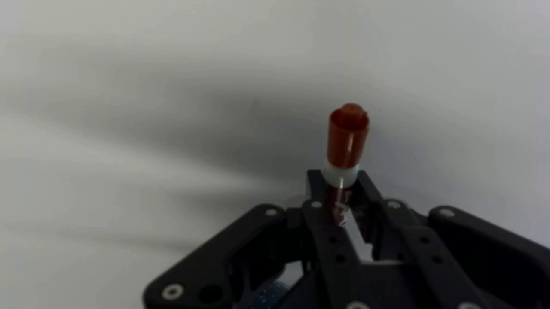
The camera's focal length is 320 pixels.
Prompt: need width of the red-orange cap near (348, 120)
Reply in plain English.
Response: The real-world width of the red-orange cap near (348, 120) is close to 1.6 centimetres.

